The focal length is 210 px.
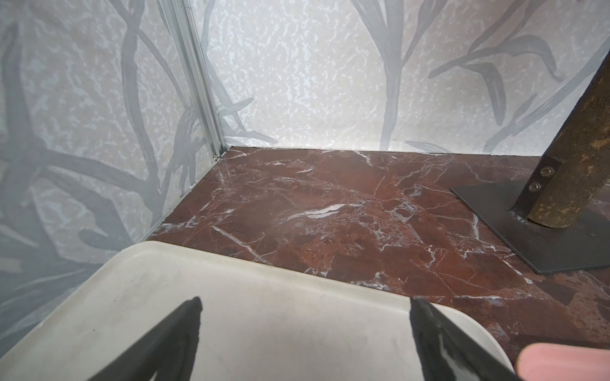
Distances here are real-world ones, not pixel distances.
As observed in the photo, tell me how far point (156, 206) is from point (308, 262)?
29.8 centimetres

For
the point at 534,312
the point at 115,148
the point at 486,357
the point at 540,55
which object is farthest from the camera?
the point at 540,55

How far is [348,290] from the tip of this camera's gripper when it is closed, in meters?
0.122

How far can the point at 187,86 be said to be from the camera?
42.5cm

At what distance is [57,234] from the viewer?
0.804ft

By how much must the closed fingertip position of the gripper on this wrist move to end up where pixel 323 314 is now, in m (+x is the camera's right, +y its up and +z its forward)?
(0.019, -0.056, 0.099)

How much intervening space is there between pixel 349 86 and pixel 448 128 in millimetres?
214

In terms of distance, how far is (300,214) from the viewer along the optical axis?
303 millimetres

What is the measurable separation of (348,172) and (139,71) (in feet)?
1.198

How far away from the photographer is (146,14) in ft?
1.095

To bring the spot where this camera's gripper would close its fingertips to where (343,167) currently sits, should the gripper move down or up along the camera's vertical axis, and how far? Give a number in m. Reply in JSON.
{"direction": "up", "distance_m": 0.088}

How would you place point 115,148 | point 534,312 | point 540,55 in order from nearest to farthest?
1. point 534,312
2. point 115,148
3. point 540,55

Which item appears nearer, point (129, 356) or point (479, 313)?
point (129, 356)

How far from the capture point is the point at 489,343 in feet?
0.538

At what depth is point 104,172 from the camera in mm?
290

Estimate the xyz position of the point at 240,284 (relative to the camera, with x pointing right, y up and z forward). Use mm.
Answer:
(-64, -92, 219)

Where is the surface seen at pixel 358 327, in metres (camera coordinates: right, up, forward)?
(0.048, -0.112, 0.185)

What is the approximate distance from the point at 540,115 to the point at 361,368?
520mm

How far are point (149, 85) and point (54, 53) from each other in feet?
0.382

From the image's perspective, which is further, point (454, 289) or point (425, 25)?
point (425, 25)

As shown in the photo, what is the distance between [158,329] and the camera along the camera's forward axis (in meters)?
0.075

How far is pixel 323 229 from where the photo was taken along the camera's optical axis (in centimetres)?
27.8

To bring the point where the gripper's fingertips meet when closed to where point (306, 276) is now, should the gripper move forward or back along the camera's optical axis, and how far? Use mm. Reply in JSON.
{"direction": "forward", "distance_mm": 117}

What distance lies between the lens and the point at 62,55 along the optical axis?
240 millimetres

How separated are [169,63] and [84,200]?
0.826 feet

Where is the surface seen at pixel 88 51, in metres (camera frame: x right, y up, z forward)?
(-0.266, 0.160, 0.264)

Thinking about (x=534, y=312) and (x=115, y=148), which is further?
(x=115, y=148)
